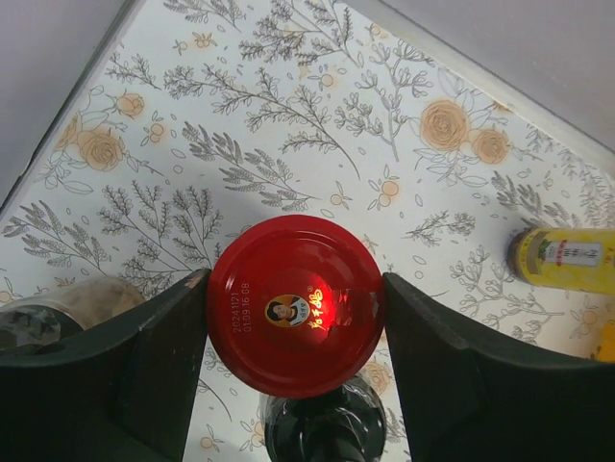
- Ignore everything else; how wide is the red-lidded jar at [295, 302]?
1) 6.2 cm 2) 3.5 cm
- 1
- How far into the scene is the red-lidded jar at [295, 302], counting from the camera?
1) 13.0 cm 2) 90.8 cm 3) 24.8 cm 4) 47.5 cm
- 1
